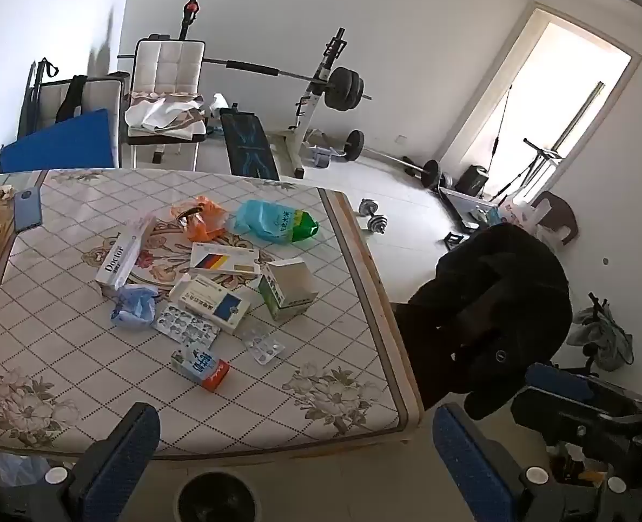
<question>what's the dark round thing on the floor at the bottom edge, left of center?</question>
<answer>It looks like an open round bin or bucket with a dark inside.</answer>
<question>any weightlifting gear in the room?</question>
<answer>yes, barbells and dumbbells</answer>
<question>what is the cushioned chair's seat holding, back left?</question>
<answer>There's a folded whitish cloth on the chair seat.</answer>
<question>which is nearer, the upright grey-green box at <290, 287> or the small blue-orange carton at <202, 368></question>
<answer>the small blue-orange carton</answer>
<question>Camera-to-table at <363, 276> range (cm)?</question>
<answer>80.8cm</answer>
